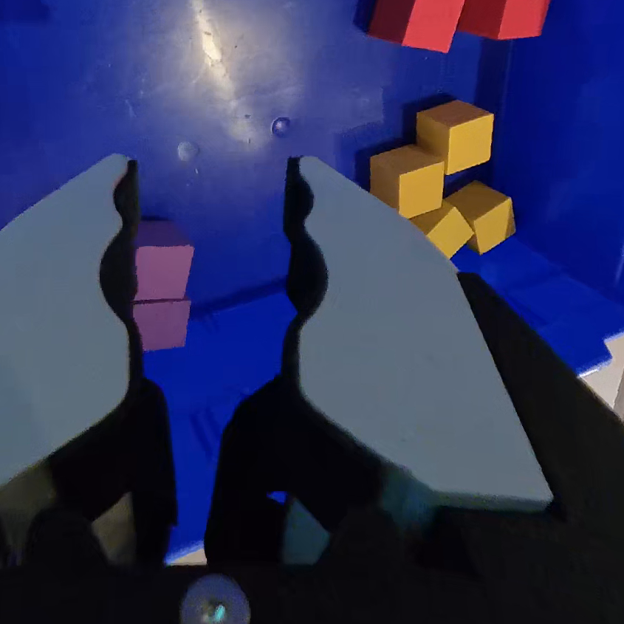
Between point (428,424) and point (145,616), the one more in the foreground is point (145,616).
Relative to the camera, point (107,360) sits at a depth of 7.7 cm.
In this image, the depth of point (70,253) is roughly 9.1 cm.
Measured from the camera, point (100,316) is 8.2 cm away.
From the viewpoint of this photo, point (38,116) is 20.3 cm away.
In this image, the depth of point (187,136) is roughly 23.9 cm.
